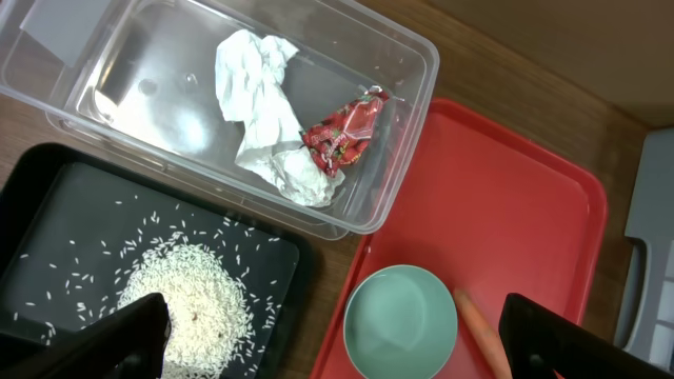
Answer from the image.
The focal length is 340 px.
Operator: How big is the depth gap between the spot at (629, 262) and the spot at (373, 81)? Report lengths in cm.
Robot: by 6.7 centimeters
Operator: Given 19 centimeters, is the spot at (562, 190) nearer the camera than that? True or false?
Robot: False
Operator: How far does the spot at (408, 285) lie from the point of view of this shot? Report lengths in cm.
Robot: Approximately 38.2 centimeters.
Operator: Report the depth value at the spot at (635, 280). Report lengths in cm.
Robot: Around 44.3 centimeters.
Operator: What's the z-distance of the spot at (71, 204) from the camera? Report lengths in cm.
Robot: Estimated at 32.1 centimeters.
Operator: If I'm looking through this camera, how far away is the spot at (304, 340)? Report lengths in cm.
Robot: The depth is 35.8 centimeters.
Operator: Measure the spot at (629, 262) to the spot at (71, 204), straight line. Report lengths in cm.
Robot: My estimate is 67.1 centimeters.
